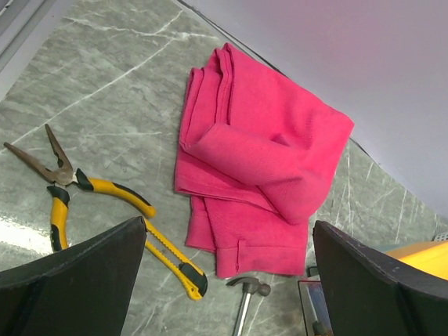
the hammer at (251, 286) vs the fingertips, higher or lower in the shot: lower
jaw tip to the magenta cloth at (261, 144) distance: 26 cm
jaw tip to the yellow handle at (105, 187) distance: 24 cm
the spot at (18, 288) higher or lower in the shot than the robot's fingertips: lower
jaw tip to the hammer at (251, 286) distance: 29 cm
